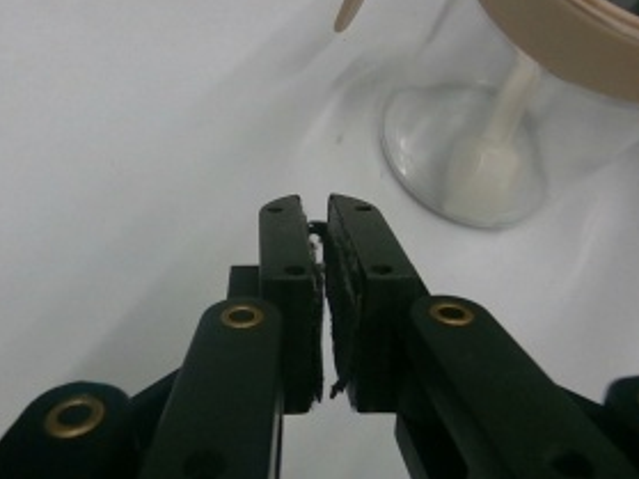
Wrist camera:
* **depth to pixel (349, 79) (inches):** 8.6
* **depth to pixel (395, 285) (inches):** 3.2
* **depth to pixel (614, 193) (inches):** 8.9
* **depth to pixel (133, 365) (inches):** 5.8
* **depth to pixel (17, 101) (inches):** 6.9
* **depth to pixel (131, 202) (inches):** 6.7
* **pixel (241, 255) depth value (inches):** 6.7
